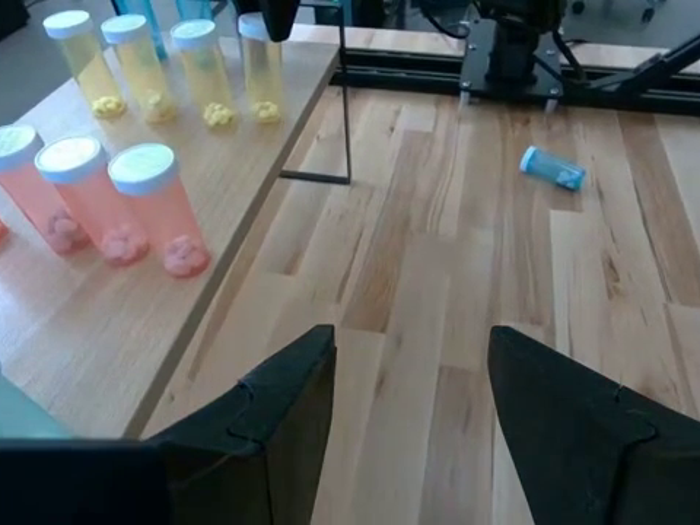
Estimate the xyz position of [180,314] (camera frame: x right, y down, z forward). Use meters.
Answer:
(-0.078, 0.024, 0.221)

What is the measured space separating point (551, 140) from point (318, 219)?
0.289m

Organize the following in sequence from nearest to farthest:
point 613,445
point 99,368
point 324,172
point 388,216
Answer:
point 613,445
point 99,368
point 388,216
point 324,172

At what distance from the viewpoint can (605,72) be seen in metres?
0.584

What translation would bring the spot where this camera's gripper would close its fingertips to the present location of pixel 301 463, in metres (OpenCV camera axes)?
(-0.024, 0.011, -0.035)

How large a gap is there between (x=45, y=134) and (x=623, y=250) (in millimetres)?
469

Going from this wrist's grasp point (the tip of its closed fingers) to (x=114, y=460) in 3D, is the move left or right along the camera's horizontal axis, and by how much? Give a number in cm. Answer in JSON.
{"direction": "left", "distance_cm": 3.4}

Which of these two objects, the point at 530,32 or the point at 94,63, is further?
the point at 530,32

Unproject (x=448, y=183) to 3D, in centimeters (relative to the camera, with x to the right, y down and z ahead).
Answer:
(10.4, -8.4, 49.5)

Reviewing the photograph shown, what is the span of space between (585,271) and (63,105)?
0.435m

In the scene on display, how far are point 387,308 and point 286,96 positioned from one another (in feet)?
0.597

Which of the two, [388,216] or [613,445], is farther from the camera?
[388,216]

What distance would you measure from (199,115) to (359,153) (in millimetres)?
236

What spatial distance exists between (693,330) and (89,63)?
482 mm

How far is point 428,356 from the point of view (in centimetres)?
36.0

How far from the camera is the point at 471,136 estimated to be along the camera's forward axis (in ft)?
1.795

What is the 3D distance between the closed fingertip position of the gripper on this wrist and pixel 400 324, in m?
0.275

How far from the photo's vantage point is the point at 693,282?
38.7cm

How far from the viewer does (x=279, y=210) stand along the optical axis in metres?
0.481

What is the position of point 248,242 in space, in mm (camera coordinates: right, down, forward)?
(-95, -18, 453)

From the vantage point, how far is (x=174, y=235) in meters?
0.220

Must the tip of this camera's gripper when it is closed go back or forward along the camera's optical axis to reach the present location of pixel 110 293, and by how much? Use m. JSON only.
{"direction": "forward", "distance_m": 0.123}

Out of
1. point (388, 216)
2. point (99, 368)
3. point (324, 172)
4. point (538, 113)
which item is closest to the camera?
point (99, 368)

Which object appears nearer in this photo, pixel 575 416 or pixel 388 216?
pixel 575 416

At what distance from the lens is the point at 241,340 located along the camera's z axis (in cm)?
38.2

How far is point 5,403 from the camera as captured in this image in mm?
145

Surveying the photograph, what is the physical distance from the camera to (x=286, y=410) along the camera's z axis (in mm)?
66
